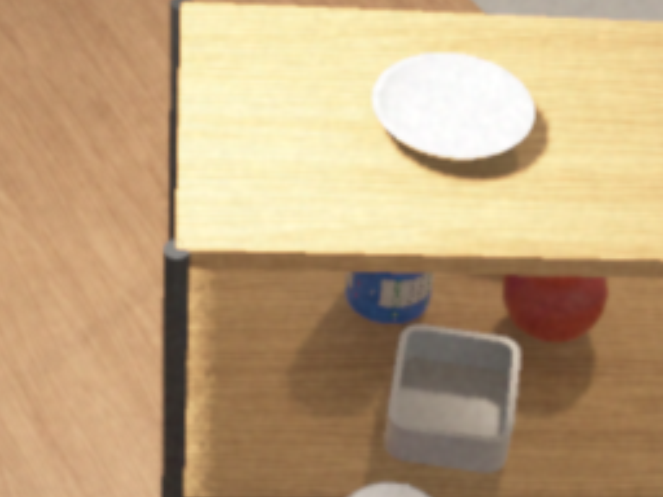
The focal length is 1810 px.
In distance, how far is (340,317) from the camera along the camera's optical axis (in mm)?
1430

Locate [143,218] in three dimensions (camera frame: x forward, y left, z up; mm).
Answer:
(1520, 155, 24)

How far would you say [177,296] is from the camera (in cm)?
113.9

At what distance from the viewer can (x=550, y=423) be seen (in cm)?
136.4

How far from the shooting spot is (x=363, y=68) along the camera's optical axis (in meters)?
1.267

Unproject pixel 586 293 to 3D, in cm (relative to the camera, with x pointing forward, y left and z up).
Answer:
(137.8, -19.5, -3.5)

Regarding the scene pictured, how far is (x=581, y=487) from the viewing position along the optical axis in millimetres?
1320

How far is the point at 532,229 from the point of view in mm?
1159

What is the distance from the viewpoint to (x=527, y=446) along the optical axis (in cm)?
134.6

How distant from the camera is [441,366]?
1.395 metres

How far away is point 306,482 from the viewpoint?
1307 mm

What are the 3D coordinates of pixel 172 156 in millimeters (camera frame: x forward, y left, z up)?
(1397, 121, 70)
